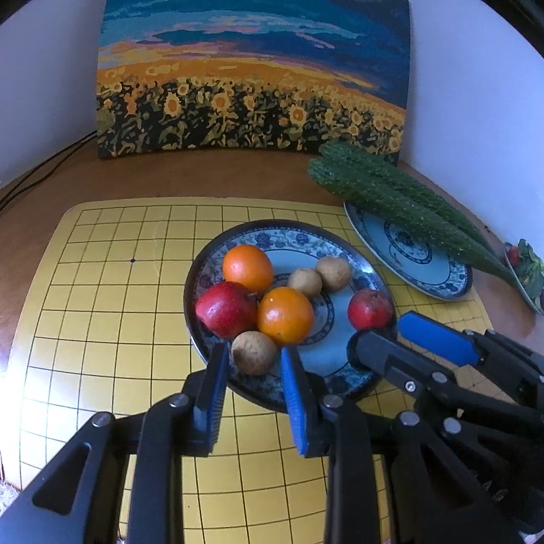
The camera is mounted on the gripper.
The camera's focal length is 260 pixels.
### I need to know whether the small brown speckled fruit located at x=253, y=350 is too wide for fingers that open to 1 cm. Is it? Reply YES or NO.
YES

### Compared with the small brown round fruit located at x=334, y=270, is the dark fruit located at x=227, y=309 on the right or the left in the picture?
left

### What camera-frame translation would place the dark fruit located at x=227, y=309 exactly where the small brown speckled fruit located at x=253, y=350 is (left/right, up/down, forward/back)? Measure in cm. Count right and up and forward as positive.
+1, -2, -1

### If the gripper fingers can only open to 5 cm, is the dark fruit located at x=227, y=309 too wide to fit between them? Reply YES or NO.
NO

